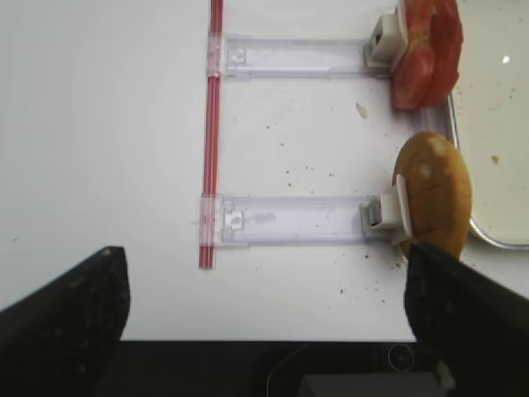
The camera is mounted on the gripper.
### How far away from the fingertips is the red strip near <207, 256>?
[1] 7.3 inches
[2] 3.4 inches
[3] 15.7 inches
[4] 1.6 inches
1

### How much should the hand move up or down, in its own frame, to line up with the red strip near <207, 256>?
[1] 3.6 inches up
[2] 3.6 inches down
2

